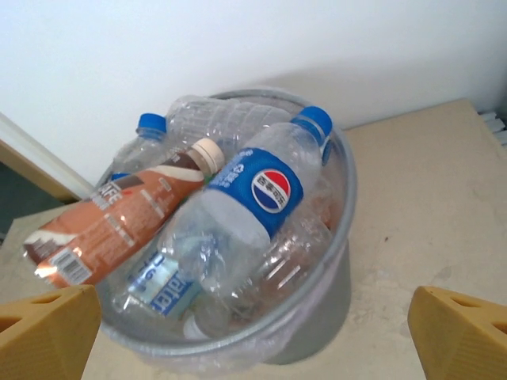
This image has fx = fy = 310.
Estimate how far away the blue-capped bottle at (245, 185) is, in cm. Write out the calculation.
True size: about 5.1 cm
Opposite edges: (225, 166), (283, 221)
Size in the image = sqrt((283 - 225)^2 + (221 - 166)^2) = 80 px
Depth = focal length * true size / size in the image = 310 * 5.1 / 80 = 19.8 cm
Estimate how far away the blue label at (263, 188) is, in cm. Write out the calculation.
True size: about 5.2 cm
Opposite edges: (229, 162), (292, 211)
Size in the image = sqrt((292 - 229)^2 + (211 - 162)^2) = 80 px
Depth = focal length * true size / size in the image = 310 * 5.2 / 80 = 20.1 cm
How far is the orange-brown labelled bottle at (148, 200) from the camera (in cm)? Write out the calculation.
True size: about 16.5 cm
Opposite edges: (37, 275), (221, 152)
Size in the image = sqrt((221 - 37)^2 + (275 - 152)^2) = 221 px
Depth = focal length * true size / size in the image = 310 * 16.5 / 221 = 23.1 cm
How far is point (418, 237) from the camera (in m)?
0.468
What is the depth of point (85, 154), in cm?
69.9
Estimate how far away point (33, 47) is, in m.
0.499
